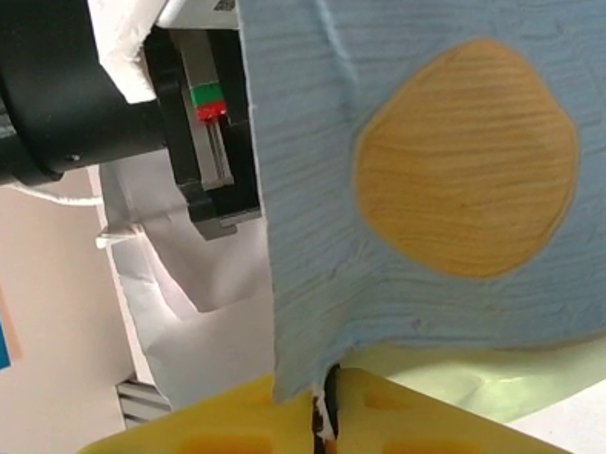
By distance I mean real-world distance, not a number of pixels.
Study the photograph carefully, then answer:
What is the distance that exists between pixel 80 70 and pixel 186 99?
26 millimetres

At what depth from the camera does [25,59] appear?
0.13 metres

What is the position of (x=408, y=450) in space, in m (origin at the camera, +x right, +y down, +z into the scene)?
(0.012, 0.026, 0.073)

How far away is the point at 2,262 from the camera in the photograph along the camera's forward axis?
0.80 metres

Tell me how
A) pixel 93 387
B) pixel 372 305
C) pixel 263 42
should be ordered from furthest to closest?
pixel 93 387 → pixel 372 305 → pixel 263 42

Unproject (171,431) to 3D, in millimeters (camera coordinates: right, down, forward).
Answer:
(-15, 23, 72)

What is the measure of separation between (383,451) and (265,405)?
0.02 m

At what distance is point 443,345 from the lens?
9.6cm

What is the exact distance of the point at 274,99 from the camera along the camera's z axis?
68 millimetres

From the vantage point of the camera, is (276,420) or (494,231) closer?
(276,420)

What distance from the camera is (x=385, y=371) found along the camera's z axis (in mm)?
97

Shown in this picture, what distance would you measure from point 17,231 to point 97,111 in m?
0.76

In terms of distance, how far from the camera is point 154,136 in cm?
14.6

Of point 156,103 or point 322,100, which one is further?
point 156,103

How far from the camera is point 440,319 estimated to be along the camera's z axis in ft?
0.31

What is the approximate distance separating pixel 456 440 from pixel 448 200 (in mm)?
37

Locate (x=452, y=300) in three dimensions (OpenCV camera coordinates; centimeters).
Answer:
(2.4, 1.1, 9.6)

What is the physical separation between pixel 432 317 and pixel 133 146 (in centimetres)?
8.9

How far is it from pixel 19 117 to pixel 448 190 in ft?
0.31

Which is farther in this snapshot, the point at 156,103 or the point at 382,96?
the point at 156,103

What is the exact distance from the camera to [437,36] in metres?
0.09

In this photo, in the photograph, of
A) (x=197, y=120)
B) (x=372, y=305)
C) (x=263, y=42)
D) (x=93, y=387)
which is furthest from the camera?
(x=93, y=387)

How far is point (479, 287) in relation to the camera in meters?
0.10
